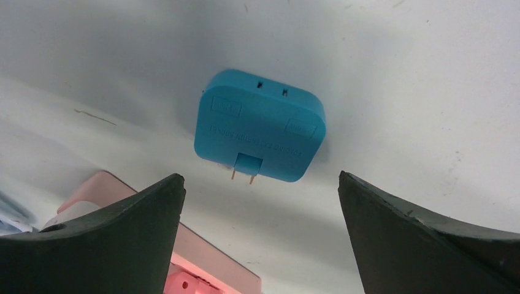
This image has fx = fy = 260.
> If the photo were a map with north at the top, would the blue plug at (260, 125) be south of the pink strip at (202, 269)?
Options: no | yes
no
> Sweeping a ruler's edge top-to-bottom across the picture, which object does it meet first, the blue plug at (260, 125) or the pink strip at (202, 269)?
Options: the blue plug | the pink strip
the blue plug
